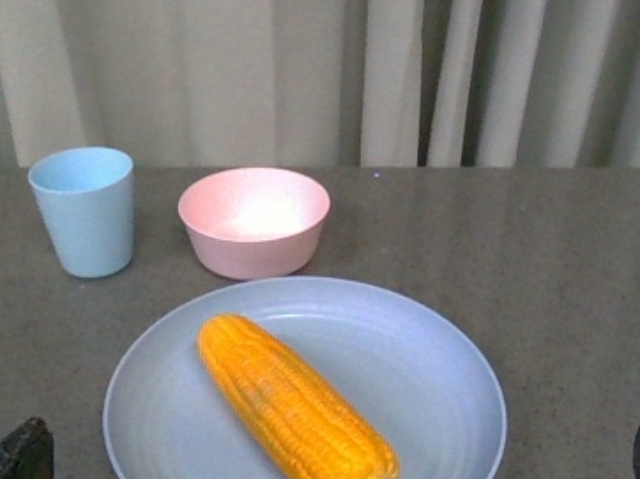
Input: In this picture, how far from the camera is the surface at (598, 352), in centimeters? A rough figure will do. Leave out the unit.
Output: 49
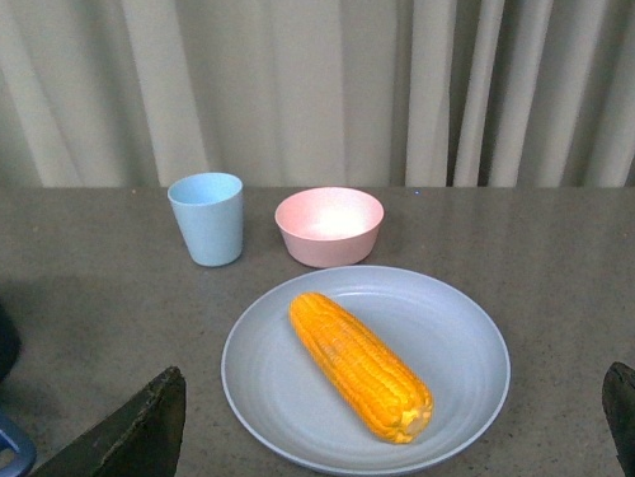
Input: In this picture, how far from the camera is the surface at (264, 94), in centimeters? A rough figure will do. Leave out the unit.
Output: 70
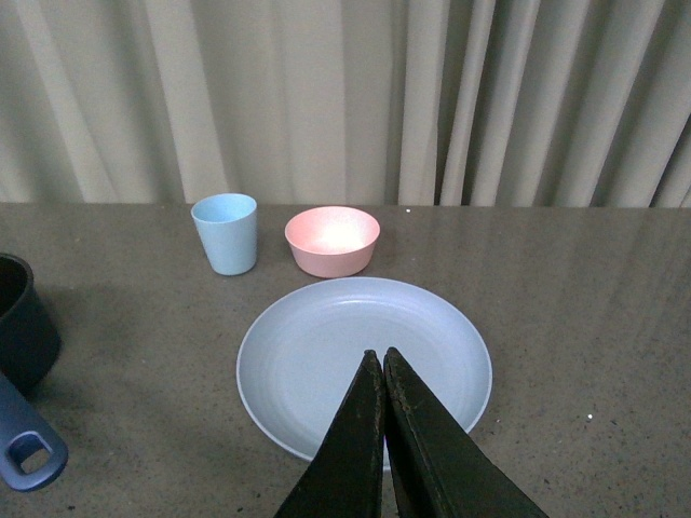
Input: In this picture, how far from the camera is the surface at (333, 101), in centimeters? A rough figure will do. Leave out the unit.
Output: 62
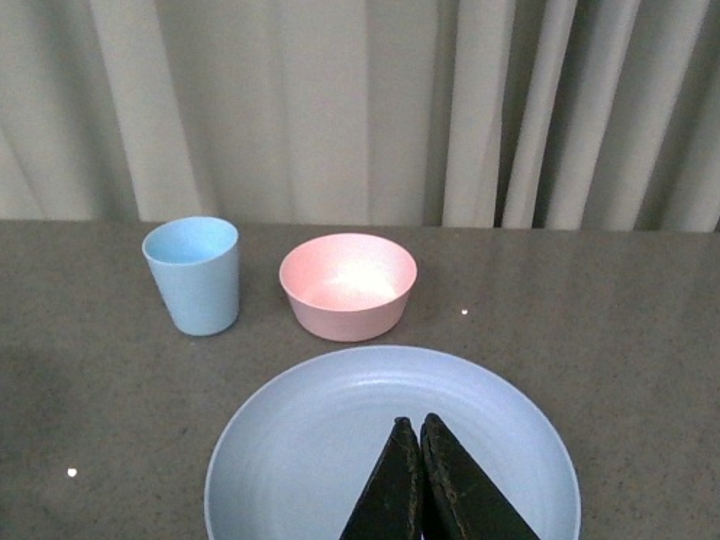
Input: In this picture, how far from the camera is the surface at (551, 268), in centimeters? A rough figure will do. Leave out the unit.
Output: 61
